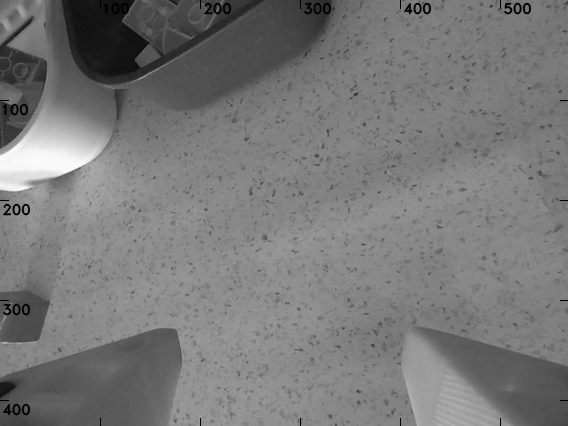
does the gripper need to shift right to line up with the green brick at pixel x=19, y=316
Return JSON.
{"result": false}
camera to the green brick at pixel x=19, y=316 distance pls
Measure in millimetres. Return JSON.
{"result_mm": 260}
